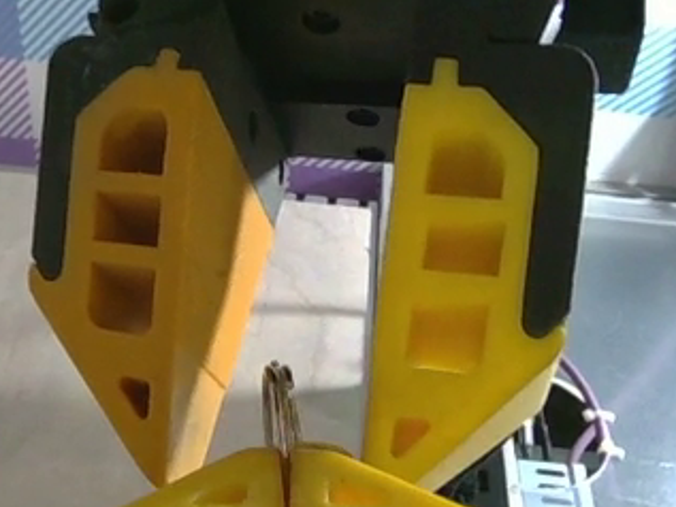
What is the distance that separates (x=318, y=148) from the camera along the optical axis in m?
0.174

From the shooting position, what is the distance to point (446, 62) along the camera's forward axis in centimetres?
12.0

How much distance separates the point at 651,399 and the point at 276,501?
0.566 m

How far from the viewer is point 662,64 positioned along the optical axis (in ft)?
2.427

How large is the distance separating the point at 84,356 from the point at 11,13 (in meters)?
0.724

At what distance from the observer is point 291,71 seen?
6.09 inches

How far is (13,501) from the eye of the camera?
1.598ft

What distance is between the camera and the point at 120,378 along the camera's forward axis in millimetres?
124

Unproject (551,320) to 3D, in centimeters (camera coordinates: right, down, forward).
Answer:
(2.8, 0.9, 11.4)

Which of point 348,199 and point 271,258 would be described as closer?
point 271,258

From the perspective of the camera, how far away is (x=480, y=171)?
123 mm

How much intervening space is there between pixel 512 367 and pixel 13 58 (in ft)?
2.534

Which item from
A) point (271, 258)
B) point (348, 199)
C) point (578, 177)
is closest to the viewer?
point (578, 177)

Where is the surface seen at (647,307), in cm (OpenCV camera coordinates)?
(24.0, 4.1, 67.6)

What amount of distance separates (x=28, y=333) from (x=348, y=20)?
517 mm

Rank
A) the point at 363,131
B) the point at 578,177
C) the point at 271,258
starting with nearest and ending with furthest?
the point at 578,177
the point at 363,131
the point at 271,258

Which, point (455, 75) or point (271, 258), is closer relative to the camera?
point (455, 75)

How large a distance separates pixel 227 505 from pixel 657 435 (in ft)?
1.784

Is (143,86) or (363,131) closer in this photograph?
(143,86)

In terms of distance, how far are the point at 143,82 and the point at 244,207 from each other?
0.033m

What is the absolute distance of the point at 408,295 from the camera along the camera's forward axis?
0.117 meters

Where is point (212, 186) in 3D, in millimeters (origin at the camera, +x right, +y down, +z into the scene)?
(-20, -11, 133)

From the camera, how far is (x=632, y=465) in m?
0.550
